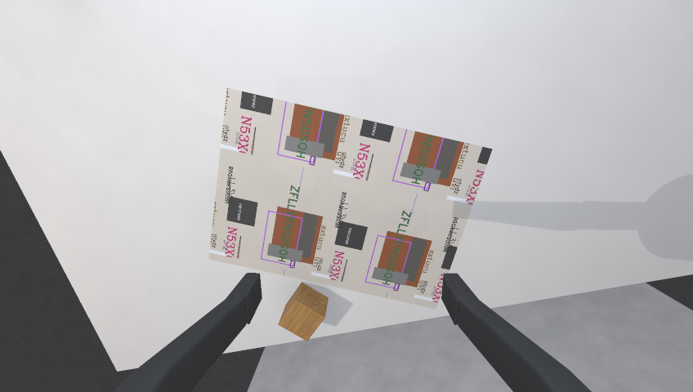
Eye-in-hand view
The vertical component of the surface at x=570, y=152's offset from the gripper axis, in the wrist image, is 0.06 metres up.
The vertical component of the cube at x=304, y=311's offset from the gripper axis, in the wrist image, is 0.12 metres down.
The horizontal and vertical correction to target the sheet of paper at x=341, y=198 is 0.01 metres left and 0.00 metres up.
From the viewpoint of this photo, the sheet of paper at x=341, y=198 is 0.35 metres away.
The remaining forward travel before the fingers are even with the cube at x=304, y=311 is 0.14 metres.
